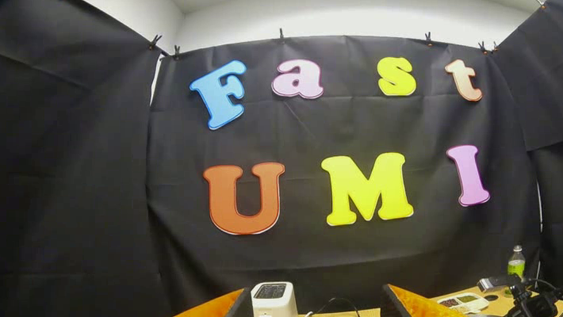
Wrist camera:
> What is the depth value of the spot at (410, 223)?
roughly 83.6 centimeters
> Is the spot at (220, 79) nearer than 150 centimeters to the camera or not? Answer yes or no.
yes
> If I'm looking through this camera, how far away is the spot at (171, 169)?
roughly 99.5 centimeters
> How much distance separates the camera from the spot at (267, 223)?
roughly 90.7 centimeters
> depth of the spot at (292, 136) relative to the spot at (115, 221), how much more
roughly 24.5 centimeters
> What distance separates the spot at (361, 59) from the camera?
roughly 105.8 centimeters
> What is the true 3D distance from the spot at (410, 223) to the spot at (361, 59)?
roughly 84.8 centimeters
